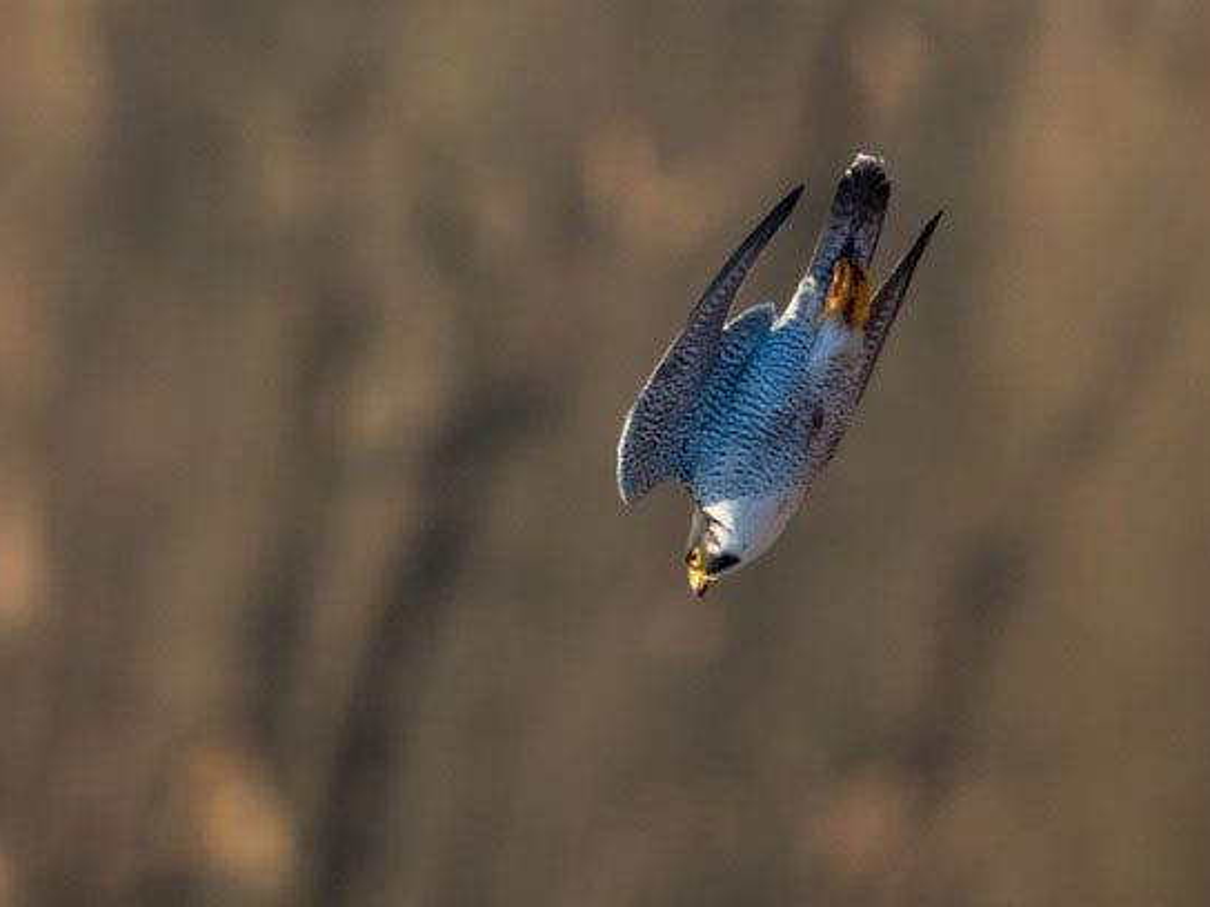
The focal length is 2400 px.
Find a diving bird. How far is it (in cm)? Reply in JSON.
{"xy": [766, 381], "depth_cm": 208.2}
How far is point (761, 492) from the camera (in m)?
2.095
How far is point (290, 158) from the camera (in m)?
2.760
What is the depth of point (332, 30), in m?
2.723
